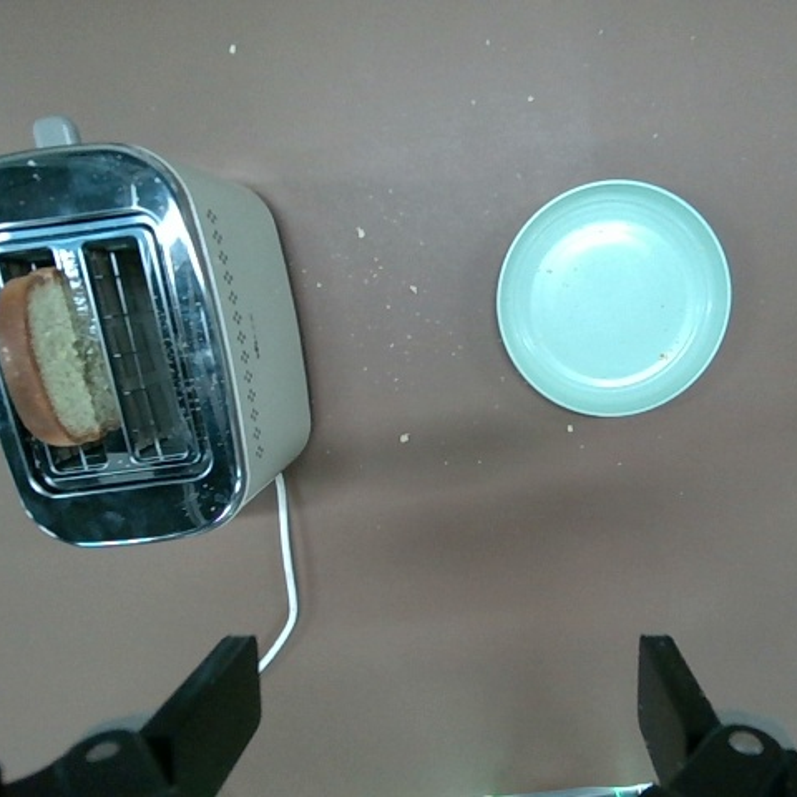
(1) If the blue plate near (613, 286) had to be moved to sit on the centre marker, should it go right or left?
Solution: left
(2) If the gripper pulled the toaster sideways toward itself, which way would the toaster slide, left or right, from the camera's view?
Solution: right
